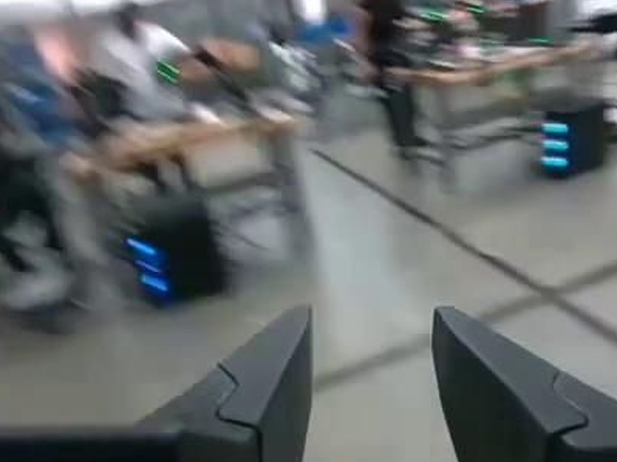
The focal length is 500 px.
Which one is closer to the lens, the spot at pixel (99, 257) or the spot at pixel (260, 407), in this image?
spot at pixel (260, 407)
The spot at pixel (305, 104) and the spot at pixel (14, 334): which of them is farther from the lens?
spot at pixel (305, 104)
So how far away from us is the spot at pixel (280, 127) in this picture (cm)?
275
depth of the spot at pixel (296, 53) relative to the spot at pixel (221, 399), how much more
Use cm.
498
